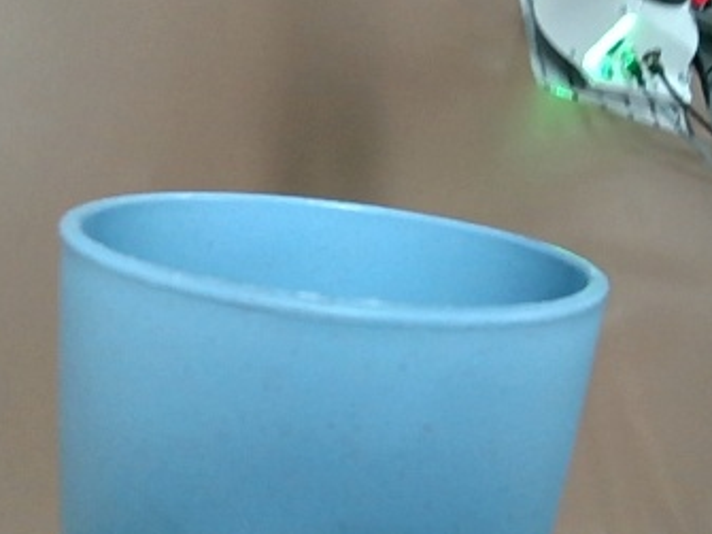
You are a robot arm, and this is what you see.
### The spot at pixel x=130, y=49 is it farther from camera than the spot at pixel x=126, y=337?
yes

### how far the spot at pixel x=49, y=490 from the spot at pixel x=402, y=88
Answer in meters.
0.509 m

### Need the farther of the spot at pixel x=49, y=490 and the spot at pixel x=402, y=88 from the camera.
the spot at pixel x=402, y=88

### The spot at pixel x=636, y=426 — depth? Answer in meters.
0.720 m

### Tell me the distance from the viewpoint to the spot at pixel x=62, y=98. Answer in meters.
0.653 m

